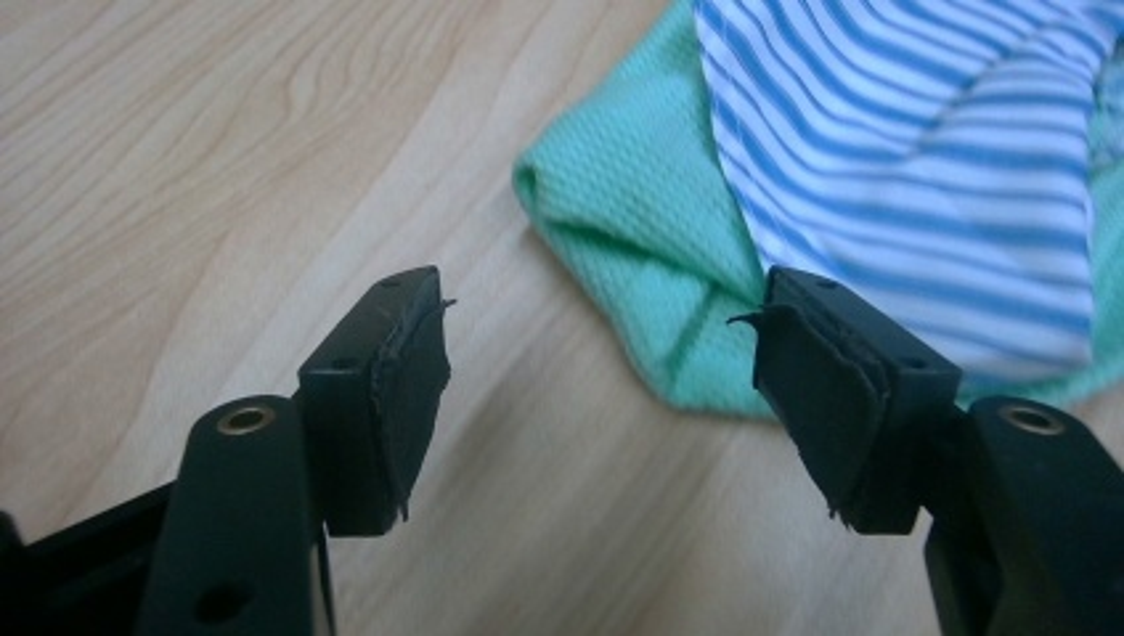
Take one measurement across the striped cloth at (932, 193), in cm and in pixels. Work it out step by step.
Real size ≈ 7.5 cm
Endpoints: (732, 193), (1085, 193)
Size in the image = 1085 − 732 = 353 px
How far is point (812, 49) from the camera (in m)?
0.143
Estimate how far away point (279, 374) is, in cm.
12.3
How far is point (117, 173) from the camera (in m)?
0.142
